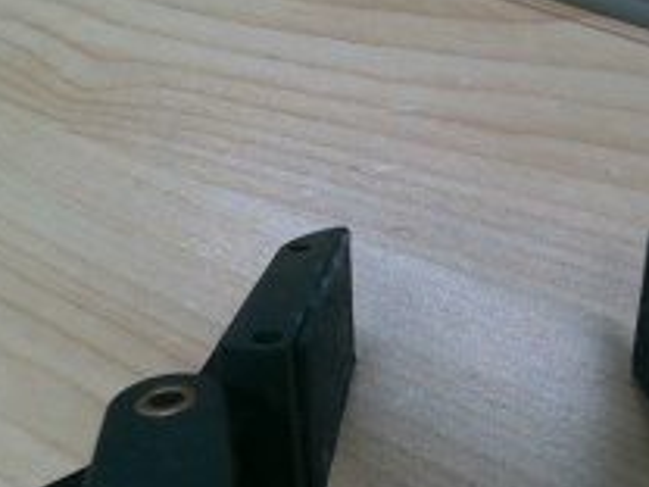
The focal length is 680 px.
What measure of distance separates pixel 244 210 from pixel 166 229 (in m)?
0.014

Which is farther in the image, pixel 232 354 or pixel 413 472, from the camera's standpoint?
pixel 413 472

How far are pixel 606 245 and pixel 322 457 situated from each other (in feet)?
0.214

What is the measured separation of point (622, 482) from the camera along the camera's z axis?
92mm

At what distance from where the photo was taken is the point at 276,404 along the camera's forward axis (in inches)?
2.74

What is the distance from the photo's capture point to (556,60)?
136 millimetres

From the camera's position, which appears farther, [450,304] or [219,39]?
[219,39]

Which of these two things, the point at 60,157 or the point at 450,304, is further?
the point at 60,157

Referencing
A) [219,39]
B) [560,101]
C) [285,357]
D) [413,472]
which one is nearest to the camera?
[285,357]

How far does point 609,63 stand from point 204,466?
116 millimetres

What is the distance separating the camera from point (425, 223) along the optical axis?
120mm

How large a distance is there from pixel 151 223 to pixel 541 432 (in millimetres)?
77

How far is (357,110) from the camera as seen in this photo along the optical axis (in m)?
0.136

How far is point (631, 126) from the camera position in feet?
0.409

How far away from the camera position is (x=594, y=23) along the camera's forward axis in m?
0.140

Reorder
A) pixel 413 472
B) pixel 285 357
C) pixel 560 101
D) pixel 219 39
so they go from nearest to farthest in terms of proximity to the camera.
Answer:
pixel 285 357 → pixel 413 472 → pixel 560 101 → pixel 219 39

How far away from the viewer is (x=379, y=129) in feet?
0.435

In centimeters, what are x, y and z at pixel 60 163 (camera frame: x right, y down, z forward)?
(-4.9, -1.5, 13.9)

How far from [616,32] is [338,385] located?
102 millimetres

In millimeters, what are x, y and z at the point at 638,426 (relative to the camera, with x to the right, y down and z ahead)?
(47, 28, 96)

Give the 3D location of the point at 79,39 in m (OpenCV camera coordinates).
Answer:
(-0.051, -0.044, 0.157)

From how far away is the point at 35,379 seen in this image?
0.115 m

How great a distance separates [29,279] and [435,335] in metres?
0.070
